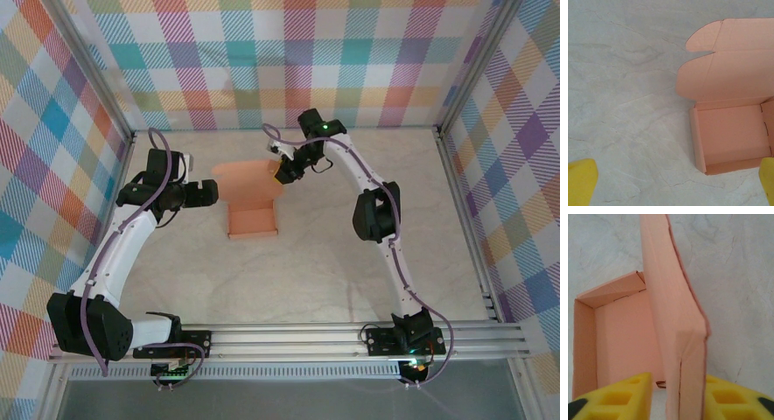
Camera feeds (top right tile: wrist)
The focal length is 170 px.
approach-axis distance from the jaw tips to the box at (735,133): 18.7 cm
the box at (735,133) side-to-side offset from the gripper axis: Right: 10.8 cm
